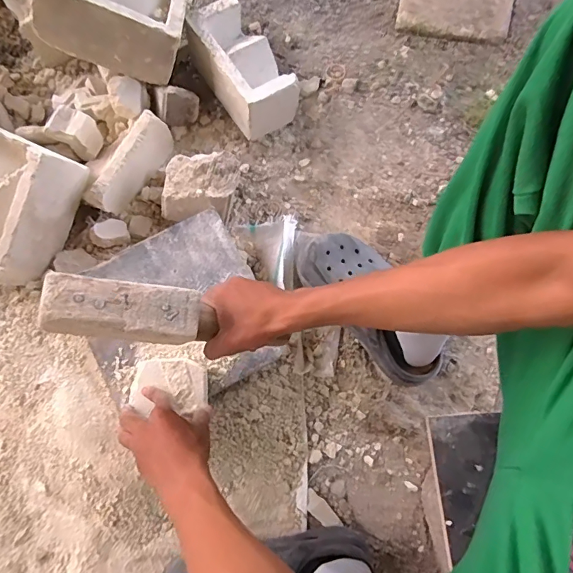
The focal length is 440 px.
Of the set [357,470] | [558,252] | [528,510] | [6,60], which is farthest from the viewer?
[6,60]

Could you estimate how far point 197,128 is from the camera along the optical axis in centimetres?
77.8

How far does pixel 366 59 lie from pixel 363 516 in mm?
763

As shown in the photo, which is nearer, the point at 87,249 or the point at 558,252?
the point at 558,252

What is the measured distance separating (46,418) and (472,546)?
51.6 centimetres

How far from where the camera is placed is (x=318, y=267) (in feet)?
2.081

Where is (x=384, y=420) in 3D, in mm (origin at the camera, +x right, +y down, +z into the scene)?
(147, 200, 644)

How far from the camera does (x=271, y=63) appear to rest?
725mm

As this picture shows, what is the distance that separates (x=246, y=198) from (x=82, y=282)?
399 mm

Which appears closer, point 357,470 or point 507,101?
point 507,101

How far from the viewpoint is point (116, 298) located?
39.8 centimetres

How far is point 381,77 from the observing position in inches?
31.11

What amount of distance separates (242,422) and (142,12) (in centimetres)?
62.2

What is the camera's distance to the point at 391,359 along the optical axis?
2.072 feet

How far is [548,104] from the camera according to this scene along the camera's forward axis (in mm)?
311

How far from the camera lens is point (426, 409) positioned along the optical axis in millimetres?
651

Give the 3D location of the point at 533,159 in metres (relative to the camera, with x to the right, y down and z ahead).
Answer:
(0.192, -0.099, 0.337)

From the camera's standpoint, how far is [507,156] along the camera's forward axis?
1.190ft

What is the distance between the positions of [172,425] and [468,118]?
70.4cm

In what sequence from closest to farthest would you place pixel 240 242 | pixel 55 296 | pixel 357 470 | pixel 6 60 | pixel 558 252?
pixel 558 252, pixel 55 296, pixel 357 470, pixel 240 242, pixel 6 60

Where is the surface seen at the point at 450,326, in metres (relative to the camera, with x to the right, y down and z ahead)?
(0.141, 0.035, 0.371)

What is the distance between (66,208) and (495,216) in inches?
23.25
